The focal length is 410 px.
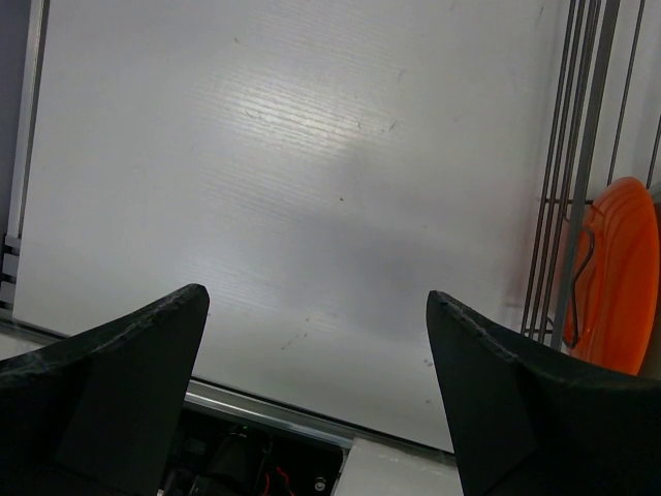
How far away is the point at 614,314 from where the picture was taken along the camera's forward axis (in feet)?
0.739

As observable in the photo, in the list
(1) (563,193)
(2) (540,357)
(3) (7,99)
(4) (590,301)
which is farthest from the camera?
(3) (7,99)

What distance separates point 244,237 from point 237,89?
0.122 metres

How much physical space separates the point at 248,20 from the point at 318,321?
25.6 centimetres

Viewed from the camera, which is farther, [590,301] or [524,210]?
[524,210]

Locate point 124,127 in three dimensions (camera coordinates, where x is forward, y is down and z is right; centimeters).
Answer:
(34.0, -10.5, -17.4)

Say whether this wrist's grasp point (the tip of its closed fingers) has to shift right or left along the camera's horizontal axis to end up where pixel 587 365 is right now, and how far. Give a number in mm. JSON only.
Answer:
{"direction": "right", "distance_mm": 57}

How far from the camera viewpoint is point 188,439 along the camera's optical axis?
397 millimetres

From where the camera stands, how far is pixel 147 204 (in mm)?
353

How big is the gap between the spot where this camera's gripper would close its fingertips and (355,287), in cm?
21.2

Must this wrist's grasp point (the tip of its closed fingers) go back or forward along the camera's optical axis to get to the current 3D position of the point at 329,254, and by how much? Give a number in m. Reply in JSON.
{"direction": "forward", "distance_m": 0.204}

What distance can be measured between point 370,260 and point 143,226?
0.203m

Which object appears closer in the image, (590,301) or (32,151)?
(590,301)

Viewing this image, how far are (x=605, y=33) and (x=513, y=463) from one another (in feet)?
1.136

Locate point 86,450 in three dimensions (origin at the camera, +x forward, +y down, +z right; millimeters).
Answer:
(80, 39, -48)

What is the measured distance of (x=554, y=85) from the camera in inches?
12.27

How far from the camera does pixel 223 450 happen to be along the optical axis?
1.180 ft

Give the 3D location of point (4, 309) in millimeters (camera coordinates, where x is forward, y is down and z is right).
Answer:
(389, 56, -316)

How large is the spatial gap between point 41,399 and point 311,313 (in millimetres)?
303

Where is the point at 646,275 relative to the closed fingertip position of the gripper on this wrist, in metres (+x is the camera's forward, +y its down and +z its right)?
(0.058, -0.004, 0.169)

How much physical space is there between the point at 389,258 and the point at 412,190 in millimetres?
61

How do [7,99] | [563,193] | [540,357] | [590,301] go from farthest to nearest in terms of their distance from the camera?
[7,99]
[563,193]
[590,301]
[540,357]

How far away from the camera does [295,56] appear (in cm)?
31.9

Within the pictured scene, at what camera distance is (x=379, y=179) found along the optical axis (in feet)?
1.104

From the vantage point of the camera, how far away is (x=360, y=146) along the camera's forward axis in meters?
0.331

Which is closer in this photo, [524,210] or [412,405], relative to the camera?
[524,210]

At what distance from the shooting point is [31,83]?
1.104 feet
